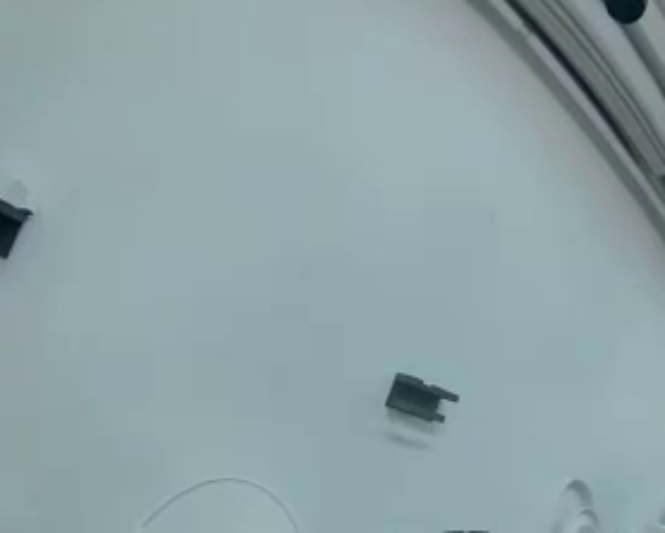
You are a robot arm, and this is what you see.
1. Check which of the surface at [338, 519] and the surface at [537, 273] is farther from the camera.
surface at [537, 273]
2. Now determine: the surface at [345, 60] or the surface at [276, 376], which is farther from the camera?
surface at [345, 60]
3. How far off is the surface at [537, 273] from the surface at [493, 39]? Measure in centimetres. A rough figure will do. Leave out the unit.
96
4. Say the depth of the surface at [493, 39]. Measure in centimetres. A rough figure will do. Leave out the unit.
130
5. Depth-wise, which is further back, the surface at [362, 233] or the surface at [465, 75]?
surface at [465, 75]
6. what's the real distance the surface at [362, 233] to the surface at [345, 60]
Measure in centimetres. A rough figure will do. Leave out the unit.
52
